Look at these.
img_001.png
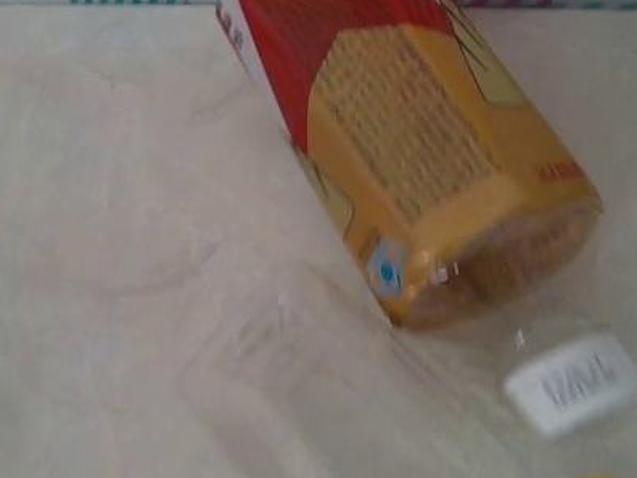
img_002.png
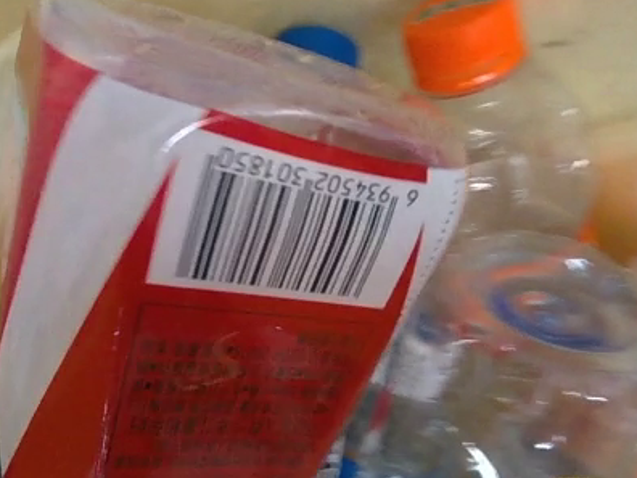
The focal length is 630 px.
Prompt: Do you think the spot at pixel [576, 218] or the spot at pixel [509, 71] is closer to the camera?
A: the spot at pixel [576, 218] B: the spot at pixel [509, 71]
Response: B

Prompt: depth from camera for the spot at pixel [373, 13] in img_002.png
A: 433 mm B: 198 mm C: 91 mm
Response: B

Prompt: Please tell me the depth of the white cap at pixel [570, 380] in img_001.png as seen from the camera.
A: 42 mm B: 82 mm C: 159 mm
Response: C

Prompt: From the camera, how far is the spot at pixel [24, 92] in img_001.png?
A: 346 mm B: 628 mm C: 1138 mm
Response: A

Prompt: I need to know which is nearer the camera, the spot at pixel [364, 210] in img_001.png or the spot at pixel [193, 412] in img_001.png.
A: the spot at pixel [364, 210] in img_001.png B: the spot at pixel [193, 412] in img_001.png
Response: A

